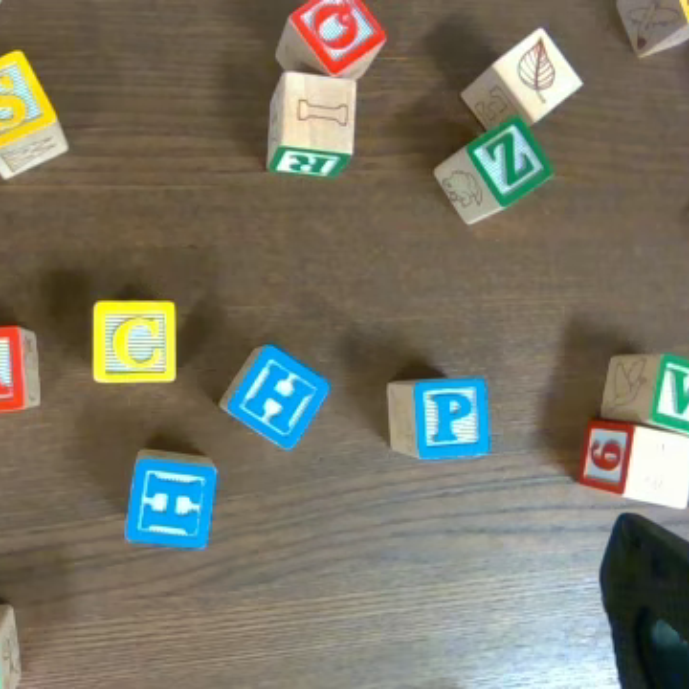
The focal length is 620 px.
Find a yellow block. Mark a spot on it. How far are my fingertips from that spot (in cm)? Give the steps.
Where the fingertips would meet: at (252, 565), depth ≈ 9.5 cm
Yellow block: at (133, 324), depth ≈ 23.0 cm
Forward = object depth - fingertip depth = 23.0 - 9.5 = 13.5 cm
Right of the fingertips ≈ -4.6 cm
Down from the fingertips ≈ -4.2 cm
Straight-line distance = sqrt(forward^2 + right^2 + down^2) = sqrt(13.5^2 + (-4.6)^2 + (-4.2)^2) = 14.9 cm
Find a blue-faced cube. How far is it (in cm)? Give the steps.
Location: (278, 393)
Edges: (240, 373), (312, 420)
Apparent span = sqrt((312 - 240)^2 + (420 - 373)^2) = 86 px
True span ≈ 3.3 cm
Distance from the camera = focal length * true span / apparent span = 620 * 3.3 / 86 = 23.8 cm
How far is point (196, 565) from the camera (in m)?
0.26
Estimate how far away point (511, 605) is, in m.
0.28
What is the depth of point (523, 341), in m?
0.29
